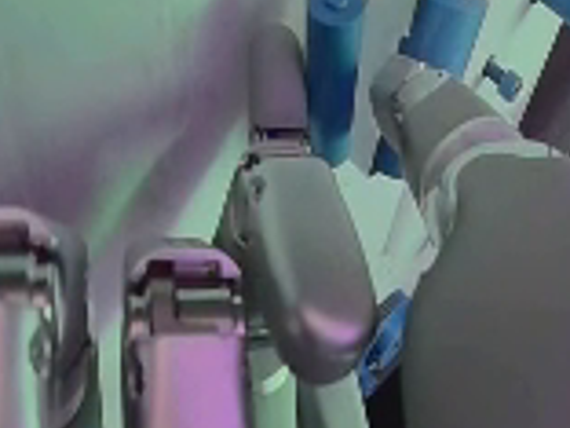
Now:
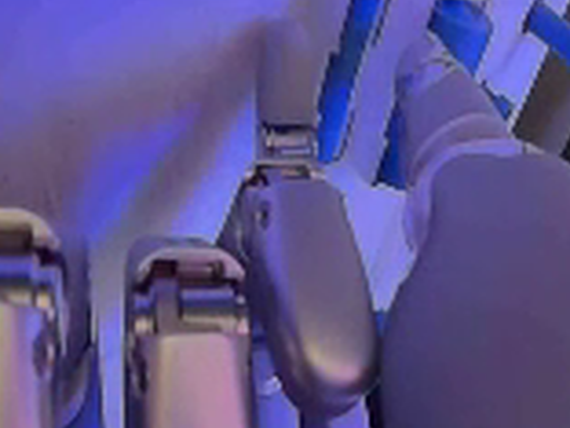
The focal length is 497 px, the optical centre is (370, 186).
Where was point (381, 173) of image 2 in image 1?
[377, 164]
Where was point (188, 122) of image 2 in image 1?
[171, 126]
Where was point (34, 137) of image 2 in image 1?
[14, 157]
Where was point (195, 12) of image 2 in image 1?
[169, 18]
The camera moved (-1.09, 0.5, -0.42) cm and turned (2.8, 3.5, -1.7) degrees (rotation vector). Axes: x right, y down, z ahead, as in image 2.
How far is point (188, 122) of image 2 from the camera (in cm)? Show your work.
In image 1: (171, 126)
Lens distortion: too large to triangulate
Estimated depth ≈ 12.1 cm
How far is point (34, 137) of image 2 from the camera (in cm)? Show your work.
In image 1: (14, 157)
Lens distortion: too large to triangulate
Estimated depth ≈ 8.8 cm
